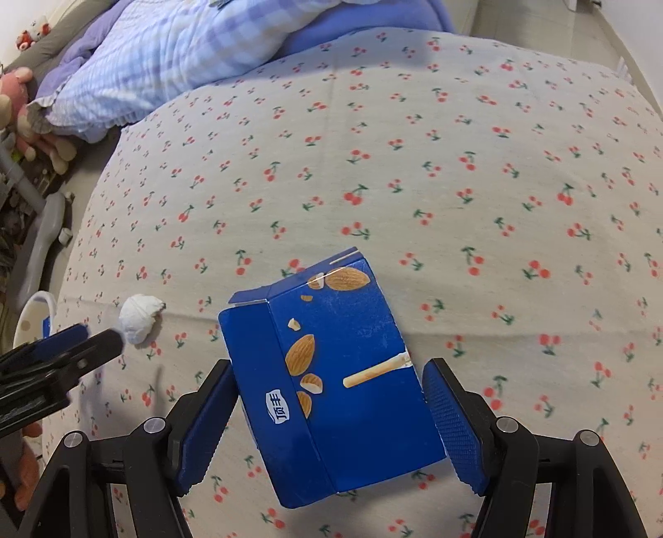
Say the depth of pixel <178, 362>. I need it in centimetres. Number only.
19.5
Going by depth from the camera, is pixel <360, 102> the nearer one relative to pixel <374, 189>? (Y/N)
N
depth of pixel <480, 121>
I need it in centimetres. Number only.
20.5
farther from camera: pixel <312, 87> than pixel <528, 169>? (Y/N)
Y
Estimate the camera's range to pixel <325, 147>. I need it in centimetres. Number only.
23.0
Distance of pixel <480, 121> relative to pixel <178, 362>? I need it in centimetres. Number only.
29.5
